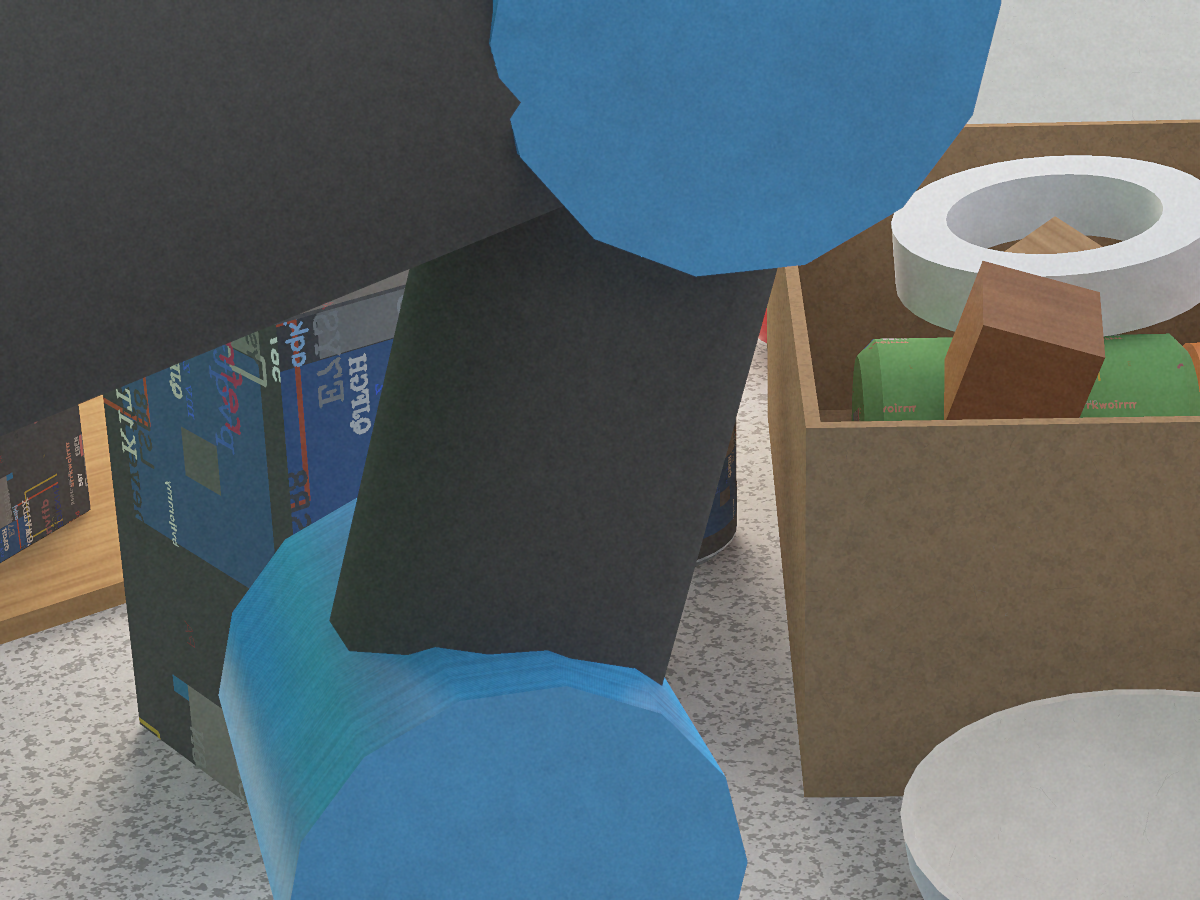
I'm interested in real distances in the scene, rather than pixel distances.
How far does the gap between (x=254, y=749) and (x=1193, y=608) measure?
295mm

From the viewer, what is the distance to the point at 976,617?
29.33 inches

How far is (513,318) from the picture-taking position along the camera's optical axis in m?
0.527

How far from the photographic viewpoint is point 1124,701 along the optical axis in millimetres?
729

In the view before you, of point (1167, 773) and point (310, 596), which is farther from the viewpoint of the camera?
point (1167, 773)

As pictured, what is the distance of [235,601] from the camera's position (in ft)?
2.439

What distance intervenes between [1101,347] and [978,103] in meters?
3.201

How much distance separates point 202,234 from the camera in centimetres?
45.7

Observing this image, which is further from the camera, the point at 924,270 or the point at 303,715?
the point at 924,270

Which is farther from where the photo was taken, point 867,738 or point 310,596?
point 867,738

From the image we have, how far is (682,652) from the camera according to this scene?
2.813 feet

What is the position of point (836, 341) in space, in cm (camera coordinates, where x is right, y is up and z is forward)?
(9.4, 4.3, 102.8)

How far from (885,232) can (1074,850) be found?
1.151 feet

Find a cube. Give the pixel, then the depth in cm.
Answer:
(1023, 348), 80.2 cm

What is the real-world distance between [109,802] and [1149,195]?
0.423 m

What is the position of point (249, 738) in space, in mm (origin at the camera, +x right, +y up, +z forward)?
(-81, -67, 594)

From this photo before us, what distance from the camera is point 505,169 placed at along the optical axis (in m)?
0.490

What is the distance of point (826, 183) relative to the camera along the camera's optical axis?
0.506 m
